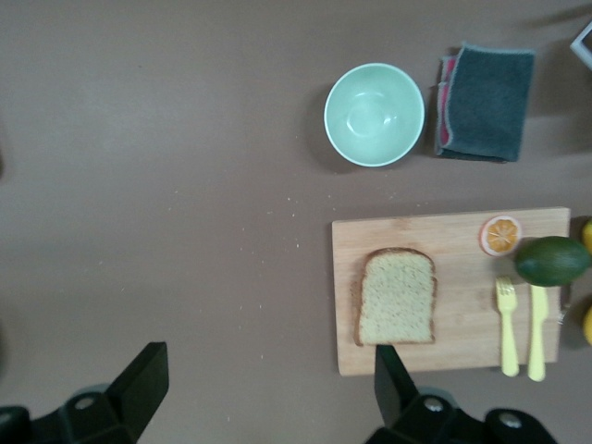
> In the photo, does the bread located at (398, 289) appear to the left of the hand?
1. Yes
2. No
2
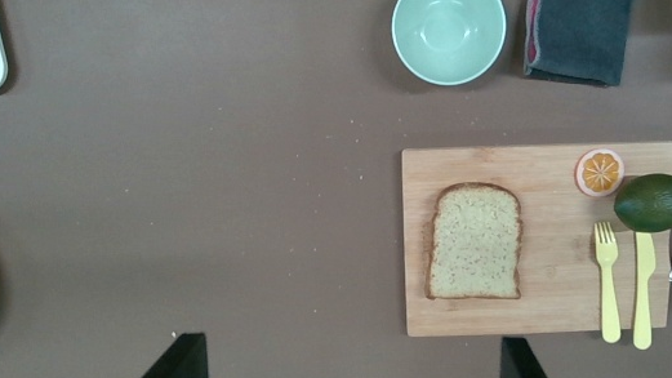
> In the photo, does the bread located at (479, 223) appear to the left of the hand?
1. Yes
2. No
2
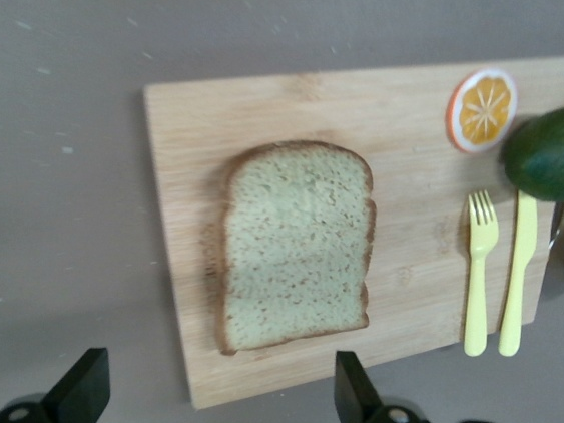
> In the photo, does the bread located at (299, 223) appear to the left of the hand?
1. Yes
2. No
2
